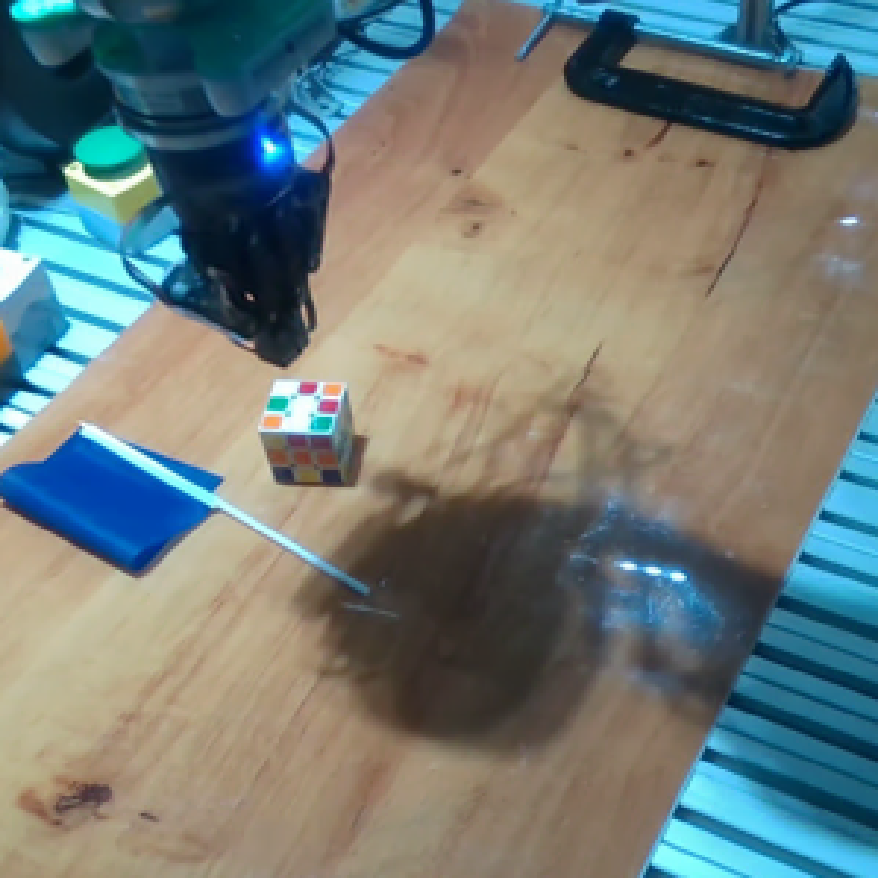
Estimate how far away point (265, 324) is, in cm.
79.6
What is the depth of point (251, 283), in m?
0.771
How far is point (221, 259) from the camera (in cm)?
74.5
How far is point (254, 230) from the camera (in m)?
0.759
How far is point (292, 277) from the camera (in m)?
0.802
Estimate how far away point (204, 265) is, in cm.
74.2
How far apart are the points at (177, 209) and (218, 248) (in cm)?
3.0
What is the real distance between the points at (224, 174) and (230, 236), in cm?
5.1
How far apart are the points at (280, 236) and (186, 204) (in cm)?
6.7
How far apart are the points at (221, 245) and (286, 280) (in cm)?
6.3
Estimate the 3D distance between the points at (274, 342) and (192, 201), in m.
0.124
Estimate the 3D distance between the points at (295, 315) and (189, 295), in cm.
9.3
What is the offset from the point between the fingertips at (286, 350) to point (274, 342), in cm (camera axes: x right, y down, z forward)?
-0.3, -0.2, -2.4
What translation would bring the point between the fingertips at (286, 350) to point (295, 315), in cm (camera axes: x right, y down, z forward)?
1.0, -1.9, -2.2
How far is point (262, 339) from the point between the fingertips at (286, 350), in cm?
3.4
